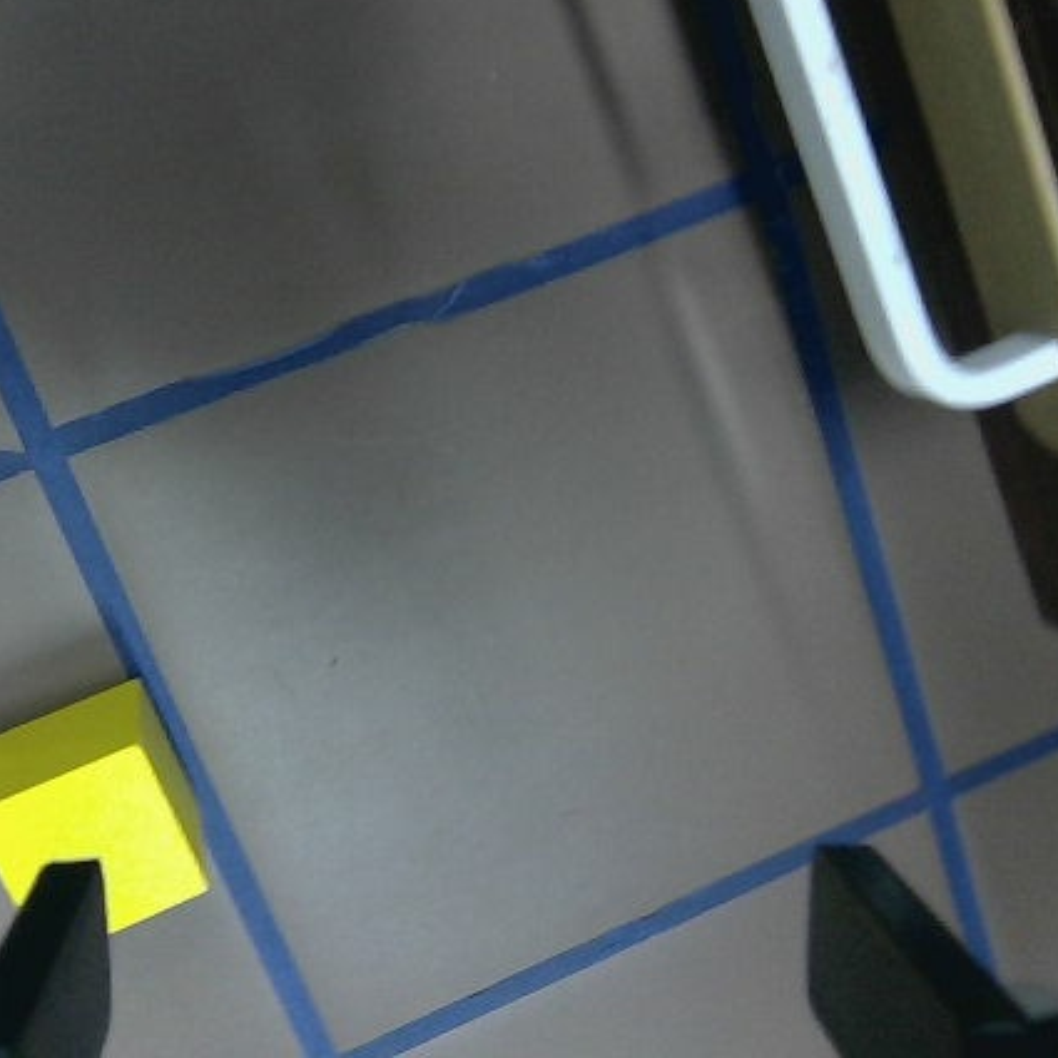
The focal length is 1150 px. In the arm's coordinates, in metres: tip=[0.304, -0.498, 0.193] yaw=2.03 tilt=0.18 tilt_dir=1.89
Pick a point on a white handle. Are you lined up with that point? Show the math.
White handle: pixel (1004, 372)
Going straight down, the gripper lands at: (288, 564)
Gap right in the picture ≈ 0.151 m
Gap up in the picture ≈ 0.061 m
Picture right, in the arm's axes = (cos(yaw), sin(yaw)) = (cos(2.03), sin(2.03)) = (-0.443, 0.896)
Picture up, in the arm's axes = (-sin(yaw), cos(yaw)) = (-0.896, -0.443)
Move = gap right · picture right + gap up · picture up = 0.151 · (-0.443, 0.896) + 0.061 · (-0.896, -0.443) = (-0.122, 0.108) m
Goal = tip + move = (0.304, -0.498) + (-0.122, 0.108) = (0.182, -0.390) m
Distance to move = √((-0.122)² + 0.108²) = 0.163 m
Lined up (within 0.02 m)? 0.163 ≥ 0.02, so no
